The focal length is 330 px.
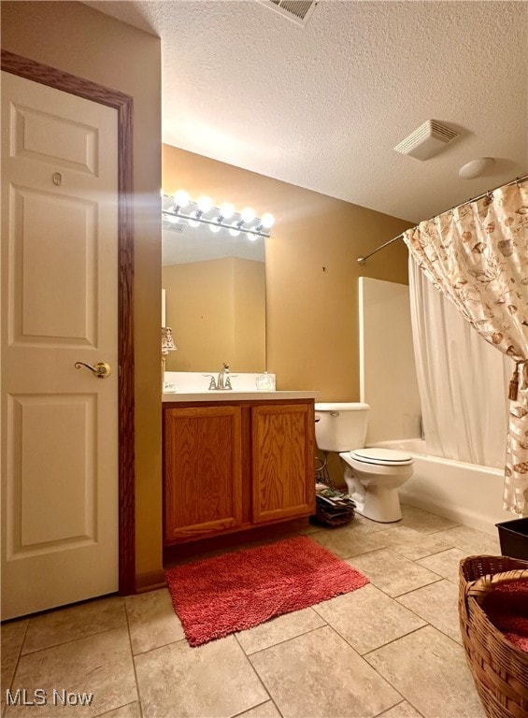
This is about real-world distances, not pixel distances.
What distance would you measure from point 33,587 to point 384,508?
1.86 m

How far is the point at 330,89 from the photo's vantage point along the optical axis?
1.79m

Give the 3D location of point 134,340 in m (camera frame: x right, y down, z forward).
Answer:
(-0.56, -0.08, 1.44)

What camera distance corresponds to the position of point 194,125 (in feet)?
6.65

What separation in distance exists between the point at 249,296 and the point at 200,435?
1.18m

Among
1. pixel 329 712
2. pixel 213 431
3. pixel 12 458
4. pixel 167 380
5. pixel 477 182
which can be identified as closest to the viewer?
pixel 329 712

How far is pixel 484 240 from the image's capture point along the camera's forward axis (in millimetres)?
1872

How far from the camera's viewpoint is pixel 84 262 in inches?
54.4

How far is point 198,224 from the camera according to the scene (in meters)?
2.31

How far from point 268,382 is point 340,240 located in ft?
4.66

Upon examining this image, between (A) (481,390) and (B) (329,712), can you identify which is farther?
(A) (481,390)

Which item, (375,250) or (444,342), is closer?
(444,342)

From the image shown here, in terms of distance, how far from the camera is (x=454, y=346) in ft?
7.95

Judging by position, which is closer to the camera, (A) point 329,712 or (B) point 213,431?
(A) point 329,712

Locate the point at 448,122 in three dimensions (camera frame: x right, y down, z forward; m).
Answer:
(1.11, -1.43, 2.00)

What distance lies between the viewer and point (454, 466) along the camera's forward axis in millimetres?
2201

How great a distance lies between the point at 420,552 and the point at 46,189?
241cm

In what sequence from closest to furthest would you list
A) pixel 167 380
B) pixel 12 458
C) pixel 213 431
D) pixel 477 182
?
pixel 12 458, pixel 213 431, pixel 167 380, pixel 477 182

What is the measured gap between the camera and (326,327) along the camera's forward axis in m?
2.75

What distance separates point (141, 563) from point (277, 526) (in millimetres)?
813

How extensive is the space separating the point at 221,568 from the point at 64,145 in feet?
6.47

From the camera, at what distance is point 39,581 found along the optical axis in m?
1.26

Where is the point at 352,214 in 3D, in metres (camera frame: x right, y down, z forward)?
(0.78, -1.28, 2.94)
